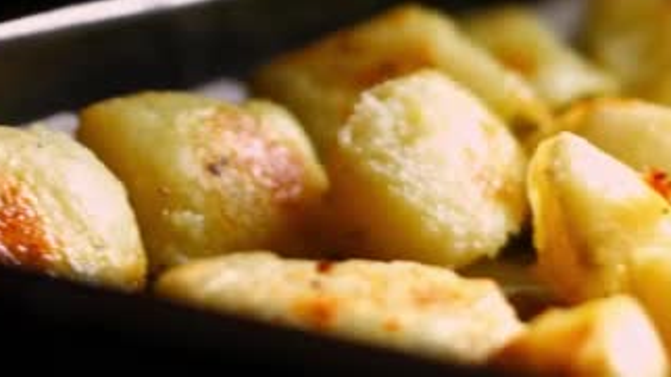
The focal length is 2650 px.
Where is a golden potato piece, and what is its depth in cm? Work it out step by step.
Pixel: (353, 303)
Endpoints: (161, 278), (519, 323)
Size in pixels = sqrt((519 - 161)**2 + (323 - 278)**2) = 361 px
True size ~ 5.8 cm
Depth = focal length * true size / size in pixels = 2650 * 5.8 / 361 = 42.6 cm
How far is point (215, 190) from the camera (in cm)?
49.2
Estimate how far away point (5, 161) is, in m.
0.470
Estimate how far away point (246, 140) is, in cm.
50.7
